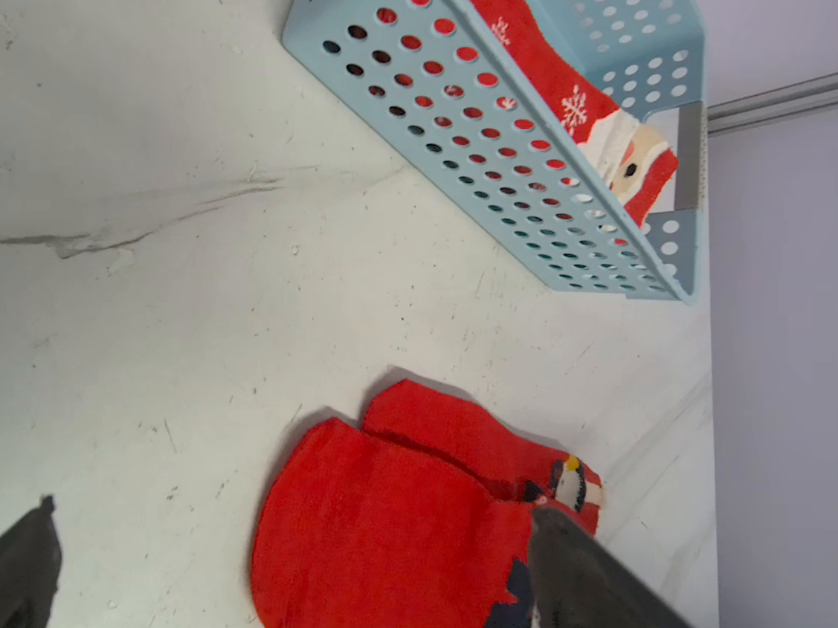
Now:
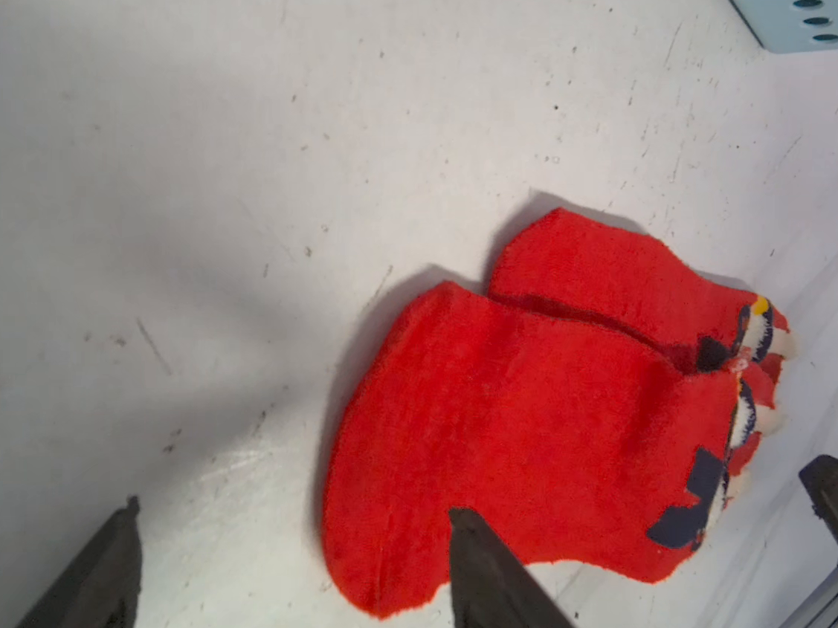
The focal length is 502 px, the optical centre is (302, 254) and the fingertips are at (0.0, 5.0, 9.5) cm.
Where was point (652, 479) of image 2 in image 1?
[481, 579]
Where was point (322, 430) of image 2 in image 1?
[256, 503]
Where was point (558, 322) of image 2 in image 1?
[403, 450]
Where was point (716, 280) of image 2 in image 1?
[532, 439]
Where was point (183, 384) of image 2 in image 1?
[181, 459]
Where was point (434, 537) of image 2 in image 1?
[322, 591]
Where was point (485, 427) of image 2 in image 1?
[358, 517]
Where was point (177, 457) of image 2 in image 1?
[173, 504]
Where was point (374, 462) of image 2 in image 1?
[285, 529]
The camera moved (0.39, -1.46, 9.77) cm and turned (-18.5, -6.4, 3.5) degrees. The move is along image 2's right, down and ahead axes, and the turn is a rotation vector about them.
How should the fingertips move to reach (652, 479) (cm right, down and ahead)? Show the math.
In image 1: (481, 579)
Lens distortion: small
With the camera's turn undone = (481, 579) rotated by (18.5, 6.4, -3.5) degrees = (531, 381)
Disparity in x = 531 − 652 = -121 px
Pixels from centre = 531 − 302 = 229 px
Depth = (focal length × move right − pixels from centre × move ahead) / disparity = (502 × 0.39 − 229 × 9.77) / (-121) = (195.78 − 2237.33) / (-121) = -2041.55 / (-121) = 16.9 cm
Right of the camera ≈ 11.8 cm
Down from the camera ≈ 7.1 cm
From the fingertips = (right, down, depth) − fingertips = (11.8, 7.1, 16.9) − (0.0, 5.0, 9.5) = (11.8, 2.1, 7.4) cm
If I closed now, would that point be between the fingertips? no
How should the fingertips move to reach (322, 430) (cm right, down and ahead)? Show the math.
In image 1: (256, 503)
Lens distortion: small, but non-square pixels can throw off triangulation
Depth ≈ 11.9 cm
Right of the camera ≈ 0.5 cm
Down from the camera ≈ 3.9 cm
From the fingertips = (right, down, depth) − fingertips = (0.5, 3.9, 11.9) − (0.0, 5.0, 9.5) = (0.5, -1.1, 2.4) cm
If I closed now, would that point be between the fingertips? no
